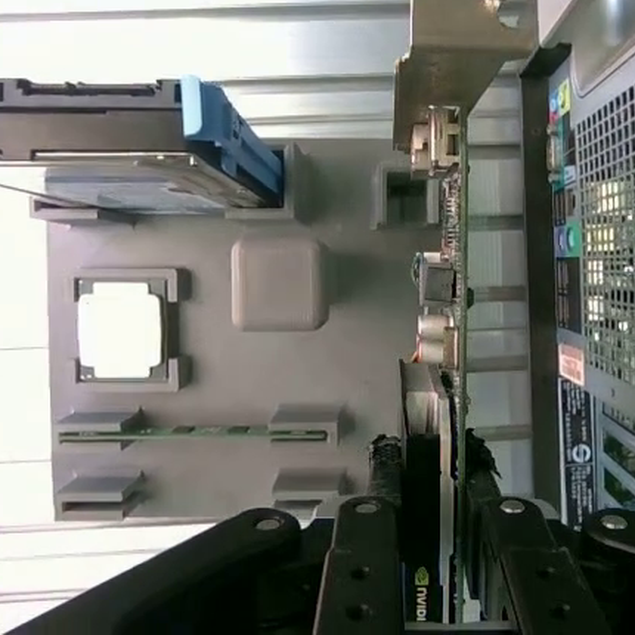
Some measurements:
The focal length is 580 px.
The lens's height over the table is thirty-two centimetres.
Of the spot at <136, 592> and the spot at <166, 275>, the spot at <166, 275> is lower.
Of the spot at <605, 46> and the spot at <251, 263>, the spot at <251, 263> is higher.
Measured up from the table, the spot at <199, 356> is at zero centimetres.
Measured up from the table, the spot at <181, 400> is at zero centimetres.
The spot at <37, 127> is fifteen centimetres above the table.
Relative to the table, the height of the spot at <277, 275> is fourteen centimetres.
